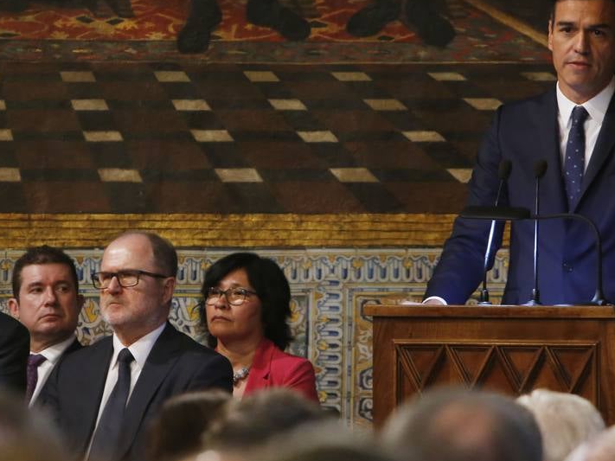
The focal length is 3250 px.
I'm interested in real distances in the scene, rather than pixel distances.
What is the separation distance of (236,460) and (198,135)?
13.3m

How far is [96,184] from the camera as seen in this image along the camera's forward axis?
1732 cm

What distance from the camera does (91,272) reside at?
55.9ft

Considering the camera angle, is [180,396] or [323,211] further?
[323,211]

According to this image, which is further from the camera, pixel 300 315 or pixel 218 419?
pixel 300 315

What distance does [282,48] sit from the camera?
18.1 metres

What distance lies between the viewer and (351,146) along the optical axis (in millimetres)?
17773

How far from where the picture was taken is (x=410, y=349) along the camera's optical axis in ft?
33.8

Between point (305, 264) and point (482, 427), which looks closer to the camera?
point (482, 427)

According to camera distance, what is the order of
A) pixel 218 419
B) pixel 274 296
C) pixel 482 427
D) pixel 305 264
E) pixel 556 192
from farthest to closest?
pixel 305 264 → pixel 274 296 → pixel 556 192 → pixel 218 419 → pixel 482 427

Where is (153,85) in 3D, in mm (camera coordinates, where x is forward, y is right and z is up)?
(17783, -844, 797)

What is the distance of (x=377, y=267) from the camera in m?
17.3

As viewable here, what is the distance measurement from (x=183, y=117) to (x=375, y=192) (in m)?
1.13

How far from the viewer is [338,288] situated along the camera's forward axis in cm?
1729

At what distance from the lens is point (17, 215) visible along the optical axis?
56.0 feet

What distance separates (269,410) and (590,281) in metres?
5.45

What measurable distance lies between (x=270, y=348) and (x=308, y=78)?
4735 millimetres

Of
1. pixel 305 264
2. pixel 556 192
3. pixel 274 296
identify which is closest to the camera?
pixel 556 192

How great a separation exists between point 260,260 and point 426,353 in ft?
12.1

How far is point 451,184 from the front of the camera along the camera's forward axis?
1763 cm

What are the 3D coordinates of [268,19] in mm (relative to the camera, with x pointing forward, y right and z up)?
(18107, -217, 1178)

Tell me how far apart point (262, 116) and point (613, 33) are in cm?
676

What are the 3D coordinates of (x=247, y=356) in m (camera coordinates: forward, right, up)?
(13.51, -0.25, -0.53)
